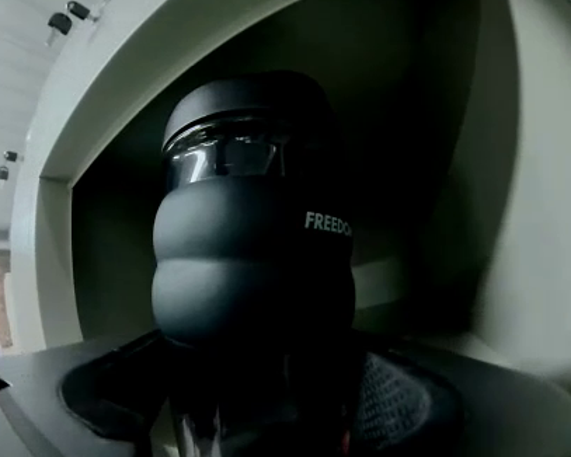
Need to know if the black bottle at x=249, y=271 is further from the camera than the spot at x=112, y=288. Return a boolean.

false

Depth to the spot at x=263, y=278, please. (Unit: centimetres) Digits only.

7.1

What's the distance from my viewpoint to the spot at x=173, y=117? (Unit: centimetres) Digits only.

9.0

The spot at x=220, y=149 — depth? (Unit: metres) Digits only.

0.081

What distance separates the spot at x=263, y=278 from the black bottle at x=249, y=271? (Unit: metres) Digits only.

0.005

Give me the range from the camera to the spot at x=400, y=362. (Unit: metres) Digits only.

0.069

